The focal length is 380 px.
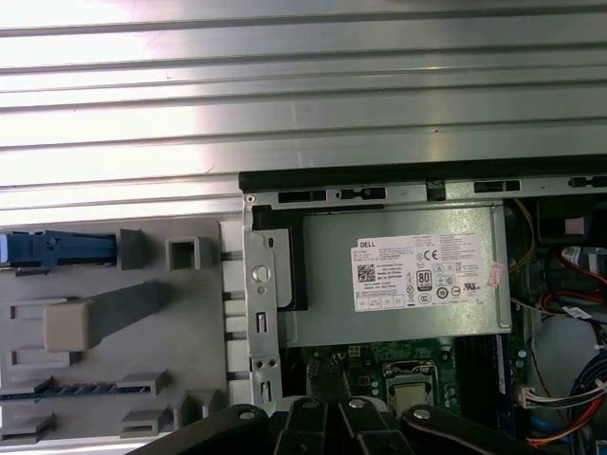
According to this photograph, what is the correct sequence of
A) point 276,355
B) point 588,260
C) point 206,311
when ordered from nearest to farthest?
point 276,355, point 588,260, point 206,311

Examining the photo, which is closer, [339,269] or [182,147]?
[339,269]

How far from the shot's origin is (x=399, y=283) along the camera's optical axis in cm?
21.9

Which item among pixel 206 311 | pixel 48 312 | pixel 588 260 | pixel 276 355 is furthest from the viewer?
pixel 206 311

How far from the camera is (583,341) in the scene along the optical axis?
1.212 feet

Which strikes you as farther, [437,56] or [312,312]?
[437,56]

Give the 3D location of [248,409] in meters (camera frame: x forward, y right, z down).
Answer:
(0.105, -0.016, 0.050)

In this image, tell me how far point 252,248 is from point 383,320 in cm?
8.7

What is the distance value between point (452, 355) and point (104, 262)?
0.329 metres

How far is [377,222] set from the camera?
0.719ft

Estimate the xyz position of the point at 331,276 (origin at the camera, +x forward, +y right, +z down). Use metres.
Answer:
(0.218, 0.016, 0.026)

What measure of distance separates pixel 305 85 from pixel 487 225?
9.50 inches

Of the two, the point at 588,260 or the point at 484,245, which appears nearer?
the point at 484,245

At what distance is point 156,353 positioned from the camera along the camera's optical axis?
36.4cm

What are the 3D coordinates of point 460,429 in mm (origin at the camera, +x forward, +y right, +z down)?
(91, 38, 49)

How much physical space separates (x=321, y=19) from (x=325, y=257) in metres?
0.286

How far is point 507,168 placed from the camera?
0.692 feet

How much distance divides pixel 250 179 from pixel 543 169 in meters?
0.166

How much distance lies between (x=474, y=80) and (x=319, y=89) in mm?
162

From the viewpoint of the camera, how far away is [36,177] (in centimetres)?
37.3

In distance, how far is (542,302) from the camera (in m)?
0.340

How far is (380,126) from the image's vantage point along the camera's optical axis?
0.382m

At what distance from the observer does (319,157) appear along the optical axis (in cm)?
38.0
